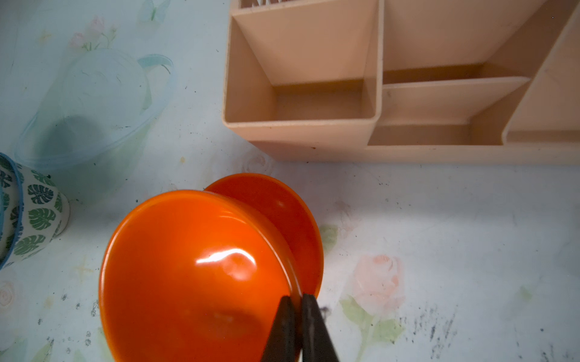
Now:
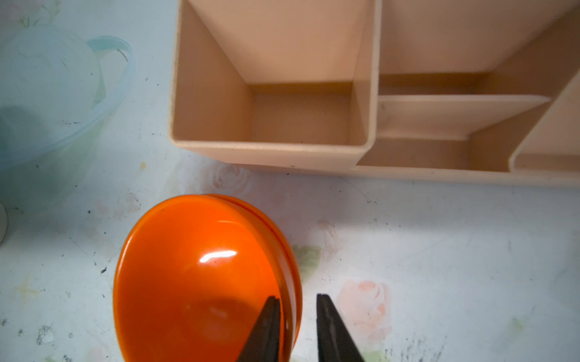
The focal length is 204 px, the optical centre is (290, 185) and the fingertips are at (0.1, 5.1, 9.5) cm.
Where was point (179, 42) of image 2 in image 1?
[229, 50]
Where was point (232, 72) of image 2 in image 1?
[262, 75]
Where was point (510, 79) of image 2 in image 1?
[500, 67]
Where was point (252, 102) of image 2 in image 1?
[276, 101]
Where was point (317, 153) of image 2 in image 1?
[337, 126]
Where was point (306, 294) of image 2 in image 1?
[327, 268]
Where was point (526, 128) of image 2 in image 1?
[513, 105]
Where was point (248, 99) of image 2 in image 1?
[273, 98]
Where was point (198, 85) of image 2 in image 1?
[240, 83]
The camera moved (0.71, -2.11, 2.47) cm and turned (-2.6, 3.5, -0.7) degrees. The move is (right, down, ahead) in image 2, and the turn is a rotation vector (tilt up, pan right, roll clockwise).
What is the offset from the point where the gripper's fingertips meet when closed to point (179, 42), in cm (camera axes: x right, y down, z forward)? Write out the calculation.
In image 1: (229, 50)
Lens distortion: small
Corrected for the turn = (229, 50) rotated by (2.6, -3.5, 0.7) degrees = (215, 32)
Parallax in x = 215 - 179 = 36 px
Pixels from centre = 215 - 290 = -75 px
Depth = (focal length * move right - pixels from centre * move ahead) / parallax = (204 * 0.71 - (-75) * 2.47) / 36 = (144.84 - (-185.25)) / 36 = 330.09 / 36 = 9.2 cm
Right of the camera: about -5.0 cm
Down from the camera: about -6.0 cm
From the fingertips = (right, down, depth) - fingertips = (-5.0, -6.0, 9.2) - (0.1, 5.1, 9.5) = (-5.1, -11.1, -0.3) cm
Would the fingertips close on that exact spot? no
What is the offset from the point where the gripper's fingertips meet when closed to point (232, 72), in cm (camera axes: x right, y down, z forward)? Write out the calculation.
In image 1: (262, 75)
Lens distortion: small
Corrected for the turn = (262, 75) rotated by (2.6, -3.5, 0.7) degrees = (250, 61)
Parallax in x = 250 - 232 = 18 px
Pixels from centre = 250 - 290 = -40 px
Depth = (focal length * move right - pixels from centre * move ahead) / parallax = (204 * 0.71 - (-40) * 2.47) / 18 = (144.84 - (-98.8)) / 18 = 243.64 / 18 = 13.5 cm
Right of the camera: about -3.9 cm
Down from the camera: about -6.9 cm
From the fingertips = (right, down, depth) - fingertips = (-3.9, -6.9, 13.5) - (0.1, 5.1, 9.5) = (-4.0, -12.0, 4.0) cm
Would the fingertips close on that exact spot? no
